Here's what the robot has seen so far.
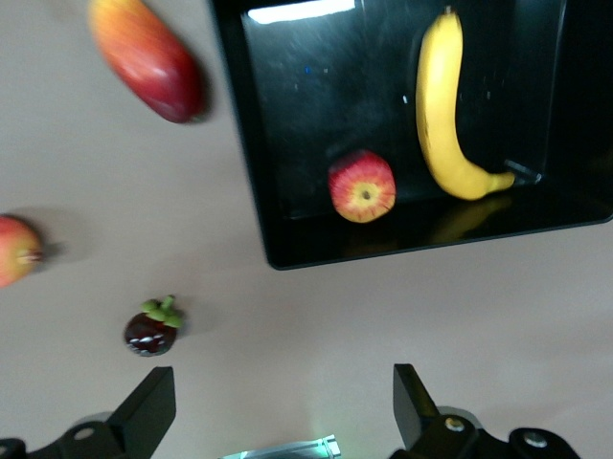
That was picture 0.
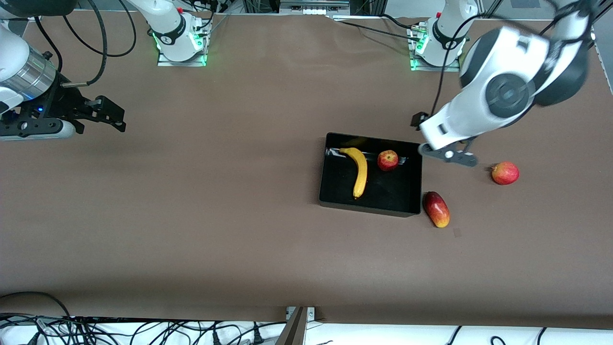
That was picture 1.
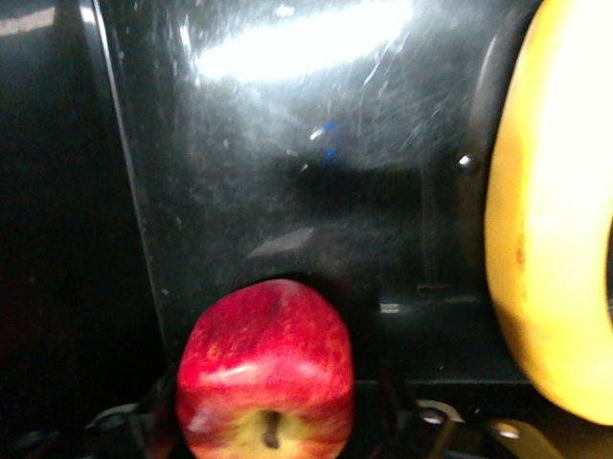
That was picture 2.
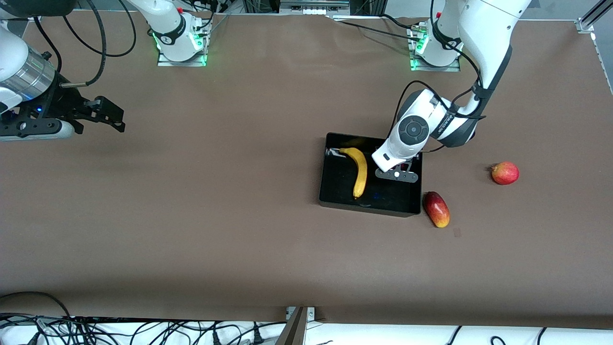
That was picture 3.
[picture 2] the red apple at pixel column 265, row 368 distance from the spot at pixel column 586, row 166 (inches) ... 4.8
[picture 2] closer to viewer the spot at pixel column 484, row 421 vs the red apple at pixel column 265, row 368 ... red apple at pixel column 265, row 368
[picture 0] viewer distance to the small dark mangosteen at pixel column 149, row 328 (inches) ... 17.2
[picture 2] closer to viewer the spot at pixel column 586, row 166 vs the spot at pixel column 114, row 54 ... spot at pixel column 586, row 166
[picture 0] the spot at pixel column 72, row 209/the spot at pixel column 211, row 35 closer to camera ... spot at pixel column 211, row 35
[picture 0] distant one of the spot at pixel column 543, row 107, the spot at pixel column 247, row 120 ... spot at pixel column 543, row 107
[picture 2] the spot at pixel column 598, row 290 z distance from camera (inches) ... 5.0
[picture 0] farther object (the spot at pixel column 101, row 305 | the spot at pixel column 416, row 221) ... spot at pixel column 101, row 305
